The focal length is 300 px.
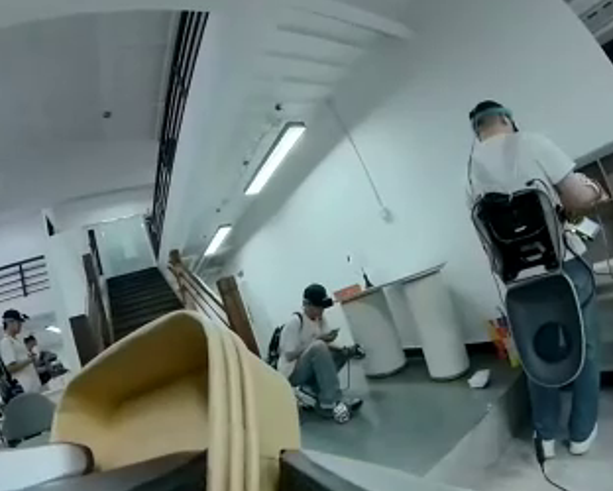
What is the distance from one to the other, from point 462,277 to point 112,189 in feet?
20.202

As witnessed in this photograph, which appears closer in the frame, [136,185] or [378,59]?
[378,59]

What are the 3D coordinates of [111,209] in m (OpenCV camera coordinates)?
(-4.363, -0.992, 5.954)

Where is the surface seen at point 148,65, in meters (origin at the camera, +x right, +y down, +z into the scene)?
(-2.502, -3.159, 4.378)

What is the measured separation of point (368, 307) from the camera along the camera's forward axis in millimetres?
2292

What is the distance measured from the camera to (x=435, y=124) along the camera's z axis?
2000 millimetres

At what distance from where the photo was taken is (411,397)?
1634 mm

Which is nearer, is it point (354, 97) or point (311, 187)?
point (354, 97)

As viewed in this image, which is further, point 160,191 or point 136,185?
point 136,185

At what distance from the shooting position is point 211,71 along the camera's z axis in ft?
6.111

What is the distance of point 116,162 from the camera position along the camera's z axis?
17.863 feet

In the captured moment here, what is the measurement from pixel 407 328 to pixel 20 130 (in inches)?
253.88

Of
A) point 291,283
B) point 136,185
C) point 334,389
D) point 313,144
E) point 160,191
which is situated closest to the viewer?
point 334,389

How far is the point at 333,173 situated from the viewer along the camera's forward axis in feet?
9.425

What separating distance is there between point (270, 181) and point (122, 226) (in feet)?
14.802

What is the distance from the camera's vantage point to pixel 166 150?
3624 millimetres

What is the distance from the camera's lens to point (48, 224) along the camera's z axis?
191.09 inches

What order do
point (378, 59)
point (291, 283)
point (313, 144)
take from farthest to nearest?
point (291, 283), point (313, 144), point (378, 59)

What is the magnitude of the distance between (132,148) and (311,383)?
20.091 ft

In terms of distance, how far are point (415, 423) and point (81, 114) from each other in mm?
6379

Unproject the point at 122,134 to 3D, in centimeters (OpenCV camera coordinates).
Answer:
(-359.2, -240.9, 532.9)

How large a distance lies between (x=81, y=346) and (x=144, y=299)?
103.38 inches

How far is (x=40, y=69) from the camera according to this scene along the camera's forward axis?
3.139m
